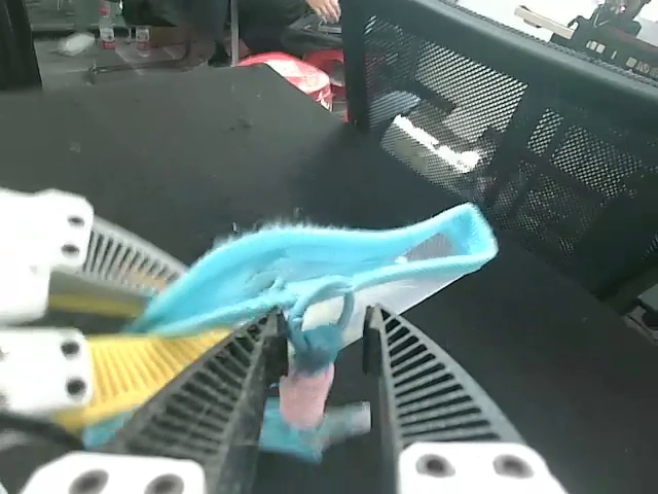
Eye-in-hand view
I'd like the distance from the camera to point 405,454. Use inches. 3.1
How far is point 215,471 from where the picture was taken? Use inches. 3.0
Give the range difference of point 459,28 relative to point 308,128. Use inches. -2.9
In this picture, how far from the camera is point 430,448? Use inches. 3.1
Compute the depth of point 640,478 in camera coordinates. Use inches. 12.4
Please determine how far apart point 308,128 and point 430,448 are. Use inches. 20.2
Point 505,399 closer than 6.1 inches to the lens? no
